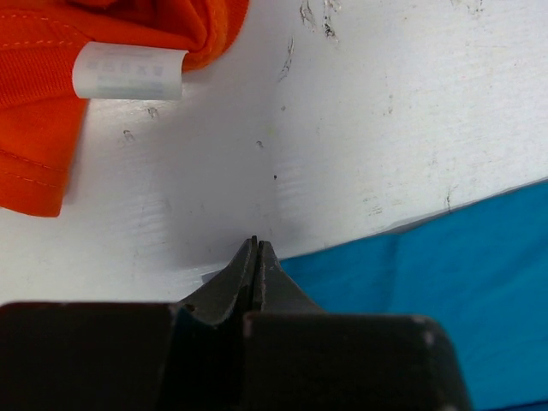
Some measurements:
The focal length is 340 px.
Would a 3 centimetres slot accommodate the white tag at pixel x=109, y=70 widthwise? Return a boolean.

True

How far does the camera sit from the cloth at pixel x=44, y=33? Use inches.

Roughly 3.8 inches.

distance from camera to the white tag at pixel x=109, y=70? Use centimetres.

Roughly 8.1 centimetres.

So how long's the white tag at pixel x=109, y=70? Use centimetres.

Roughly 2.6 centimetres.

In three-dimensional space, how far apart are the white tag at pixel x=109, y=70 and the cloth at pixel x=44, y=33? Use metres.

Roughly 0.036 metres.

